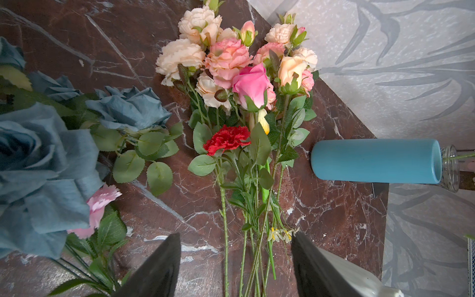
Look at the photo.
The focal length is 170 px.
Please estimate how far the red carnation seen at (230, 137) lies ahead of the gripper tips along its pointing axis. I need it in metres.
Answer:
0.148 metres
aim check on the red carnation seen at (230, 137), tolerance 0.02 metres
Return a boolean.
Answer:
true
